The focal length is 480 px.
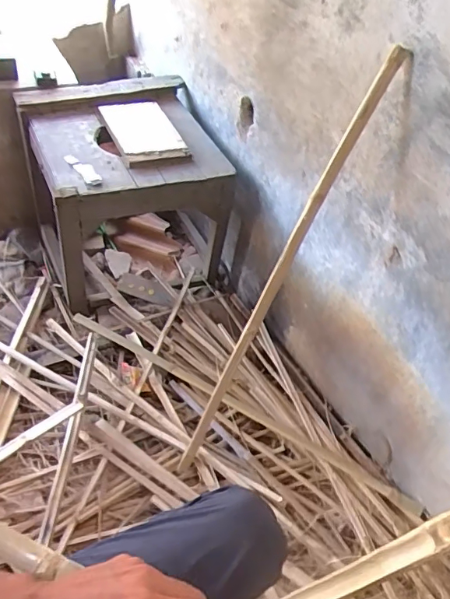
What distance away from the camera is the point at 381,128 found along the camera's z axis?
78.0 centimetres

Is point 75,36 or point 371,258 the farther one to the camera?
point 75,36

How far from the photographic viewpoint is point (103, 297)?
1.258 metres

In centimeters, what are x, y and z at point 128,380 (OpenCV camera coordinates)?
(-22.2, 18.7, 110.6)

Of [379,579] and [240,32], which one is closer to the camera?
[379,579]

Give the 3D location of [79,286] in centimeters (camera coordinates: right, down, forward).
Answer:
(-35.9, -3.2, 119.2)

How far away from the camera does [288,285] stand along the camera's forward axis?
3.857ft

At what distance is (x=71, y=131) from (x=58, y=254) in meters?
0.403

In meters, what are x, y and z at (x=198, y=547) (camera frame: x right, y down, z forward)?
(-0.029, 0.273, 0.531)

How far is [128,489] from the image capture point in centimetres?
95.7

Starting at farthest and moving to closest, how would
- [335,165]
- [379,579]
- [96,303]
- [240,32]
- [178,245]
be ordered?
[178,245], [96,303], [240,32], [335,165], [379,579]

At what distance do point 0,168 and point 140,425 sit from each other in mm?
725

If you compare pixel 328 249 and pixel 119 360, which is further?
pixel 119 360

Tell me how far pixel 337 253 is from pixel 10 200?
0.865 metres

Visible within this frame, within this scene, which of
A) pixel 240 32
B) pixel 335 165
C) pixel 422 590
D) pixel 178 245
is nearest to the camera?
pixel 335 165

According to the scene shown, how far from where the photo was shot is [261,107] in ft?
3.447

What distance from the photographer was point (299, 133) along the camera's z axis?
943 millimetres

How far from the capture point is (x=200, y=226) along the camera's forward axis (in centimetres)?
148.5

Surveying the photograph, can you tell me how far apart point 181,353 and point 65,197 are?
45.7cm

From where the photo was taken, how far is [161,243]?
1.473 m

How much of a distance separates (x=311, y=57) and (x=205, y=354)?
2.268 feet

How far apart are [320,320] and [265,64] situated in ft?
1.841

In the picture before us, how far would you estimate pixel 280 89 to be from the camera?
3.226 ft
